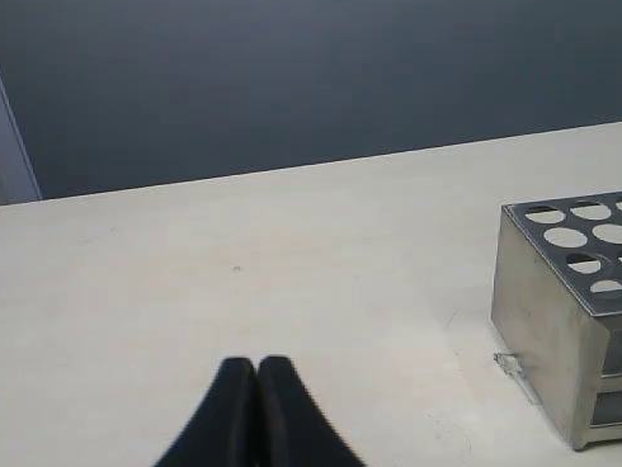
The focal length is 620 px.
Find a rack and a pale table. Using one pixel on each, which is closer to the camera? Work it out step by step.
Rack: pixel (555, 330), depth: about 33.8 cm
Pale table: pixel (74, 330), depth: about 49.1 cm
Compare the depths: 33.8 < 49.1
Closer: rack
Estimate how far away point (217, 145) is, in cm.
104.7
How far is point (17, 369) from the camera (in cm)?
45.7
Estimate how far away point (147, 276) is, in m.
0.55
